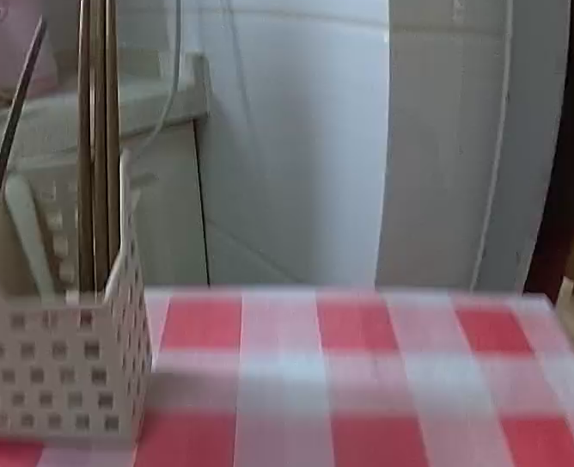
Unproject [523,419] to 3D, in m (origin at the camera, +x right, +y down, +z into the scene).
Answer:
(0.162, 0.109, 0.312)

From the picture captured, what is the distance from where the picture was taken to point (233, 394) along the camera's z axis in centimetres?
32.0

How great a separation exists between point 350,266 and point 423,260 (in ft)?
0.273

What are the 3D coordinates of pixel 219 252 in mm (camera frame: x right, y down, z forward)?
(-98, 27, 768)

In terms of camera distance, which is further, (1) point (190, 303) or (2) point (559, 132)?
(2) point (559, 132)

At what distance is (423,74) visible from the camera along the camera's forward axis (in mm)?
454

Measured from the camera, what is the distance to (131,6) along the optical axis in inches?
29.01

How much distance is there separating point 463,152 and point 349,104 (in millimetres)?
141

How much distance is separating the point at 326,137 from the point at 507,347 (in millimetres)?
258

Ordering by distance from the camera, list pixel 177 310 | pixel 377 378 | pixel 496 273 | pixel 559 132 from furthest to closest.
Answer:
pixel 496 273 > pixel 559 132 > pixel 177 310 > pixel 377 378

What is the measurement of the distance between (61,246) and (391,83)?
296 millimetres

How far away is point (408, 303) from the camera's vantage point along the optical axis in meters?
0.419

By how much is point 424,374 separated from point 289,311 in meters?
0.114

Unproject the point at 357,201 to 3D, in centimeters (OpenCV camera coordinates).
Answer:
(6.8, -3.2, 51.2)

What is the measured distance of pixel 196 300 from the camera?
1.334ft

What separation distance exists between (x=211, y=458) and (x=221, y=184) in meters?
0.474

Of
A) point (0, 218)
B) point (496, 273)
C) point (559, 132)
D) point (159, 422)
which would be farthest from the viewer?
point (496, 273)

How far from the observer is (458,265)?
2.016ft

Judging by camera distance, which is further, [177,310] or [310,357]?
[177,310]

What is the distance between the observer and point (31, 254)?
274mm

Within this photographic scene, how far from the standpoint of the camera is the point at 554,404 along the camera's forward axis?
325 mm

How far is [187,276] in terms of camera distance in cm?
79.3

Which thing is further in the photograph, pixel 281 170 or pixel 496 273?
pixel 496 273
